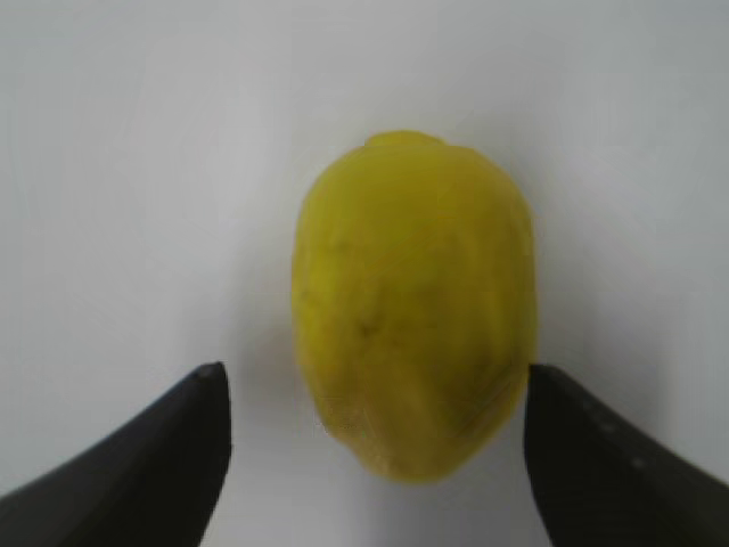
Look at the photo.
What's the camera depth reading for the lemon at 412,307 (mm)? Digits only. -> 101
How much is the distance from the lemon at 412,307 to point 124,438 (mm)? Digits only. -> 52
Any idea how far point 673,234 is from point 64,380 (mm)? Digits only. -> 191
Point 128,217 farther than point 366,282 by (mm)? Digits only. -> 70
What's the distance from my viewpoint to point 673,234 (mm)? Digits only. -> 165
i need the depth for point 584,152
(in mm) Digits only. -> 164
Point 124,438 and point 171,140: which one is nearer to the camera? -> point 124,438
